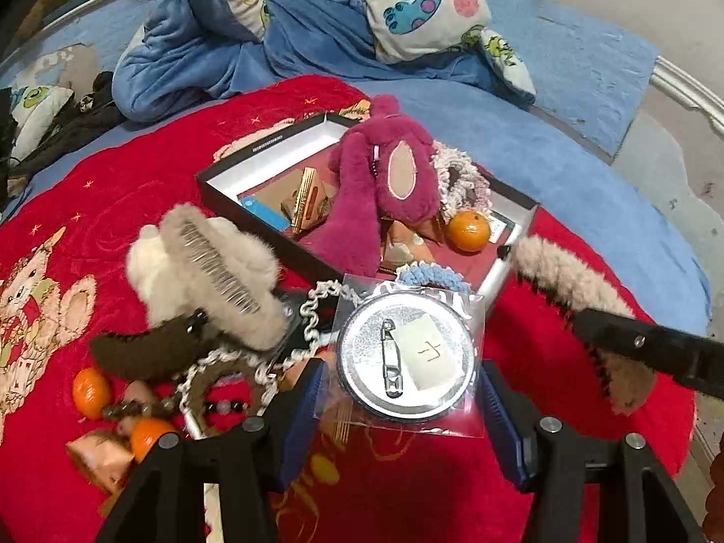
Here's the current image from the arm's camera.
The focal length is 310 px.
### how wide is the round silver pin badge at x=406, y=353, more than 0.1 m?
No.

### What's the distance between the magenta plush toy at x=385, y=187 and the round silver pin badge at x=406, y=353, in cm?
Roughly 16.4 cm in a straight line.

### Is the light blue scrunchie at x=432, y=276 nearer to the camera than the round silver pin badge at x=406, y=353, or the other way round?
The round silver pin badge is closer.

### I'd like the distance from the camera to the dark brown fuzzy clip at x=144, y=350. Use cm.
Estimated at 14.4 cm.

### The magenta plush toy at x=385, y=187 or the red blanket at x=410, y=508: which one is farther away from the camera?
I think the magenta plush toy.

